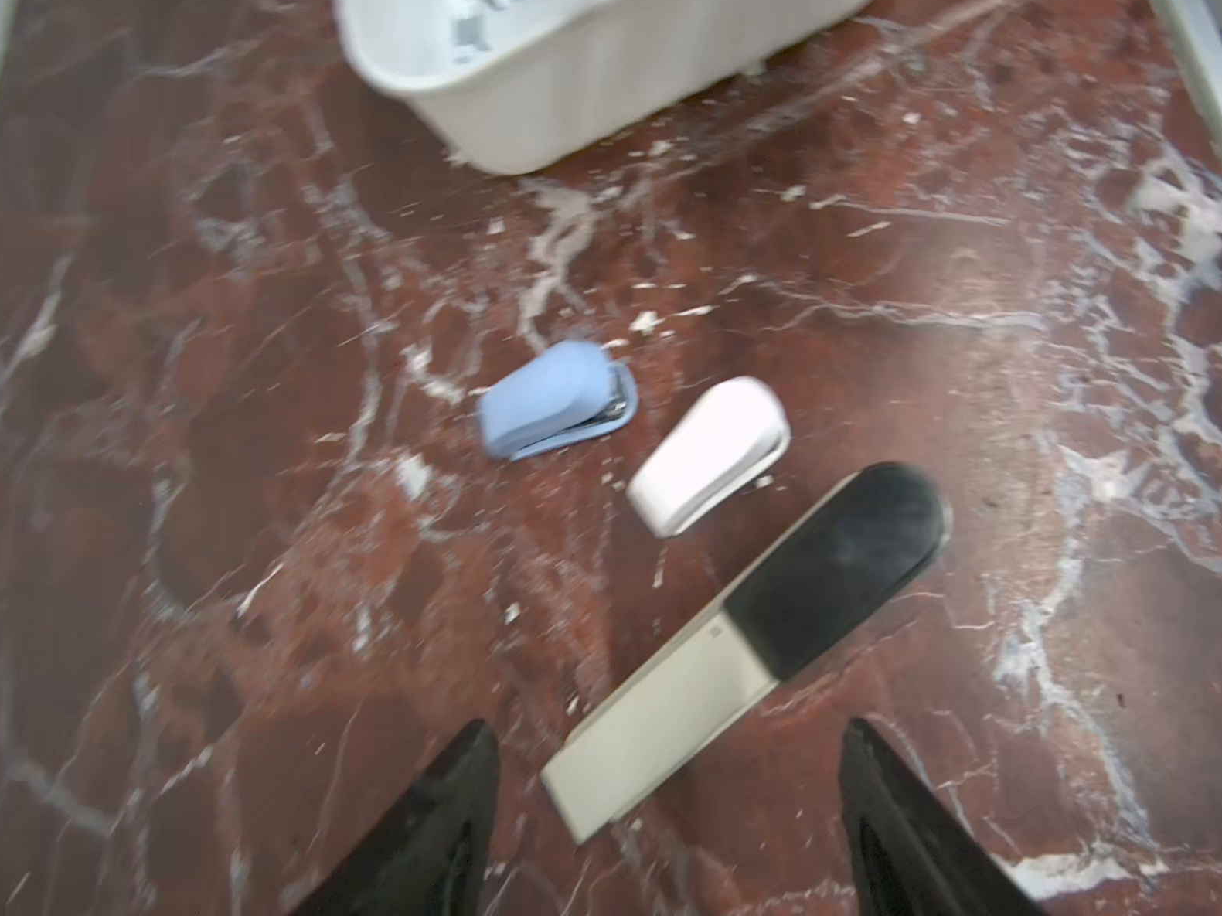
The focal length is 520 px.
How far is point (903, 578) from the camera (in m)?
0.13
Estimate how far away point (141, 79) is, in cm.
35.3
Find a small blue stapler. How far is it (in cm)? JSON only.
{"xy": [565, 399], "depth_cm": 18.9}
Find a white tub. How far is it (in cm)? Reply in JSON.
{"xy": [590, 57], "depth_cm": 20.3}
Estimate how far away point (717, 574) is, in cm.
19.8
